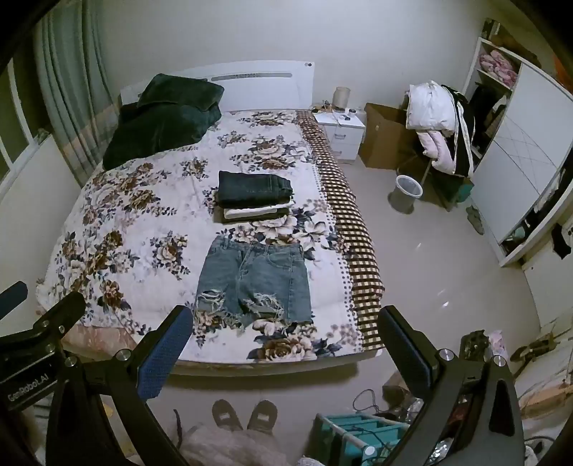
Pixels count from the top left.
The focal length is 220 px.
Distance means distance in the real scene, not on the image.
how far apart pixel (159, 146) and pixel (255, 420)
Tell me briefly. ~1697 mm
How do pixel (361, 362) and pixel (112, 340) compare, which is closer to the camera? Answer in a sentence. Pixel (112, 340) is the nearer one.
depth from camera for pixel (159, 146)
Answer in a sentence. It's 1193 mm away.
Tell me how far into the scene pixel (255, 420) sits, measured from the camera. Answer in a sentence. I'd estimate 794 mm.
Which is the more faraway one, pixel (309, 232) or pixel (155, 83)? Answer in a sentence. It's pixel (155, 83).
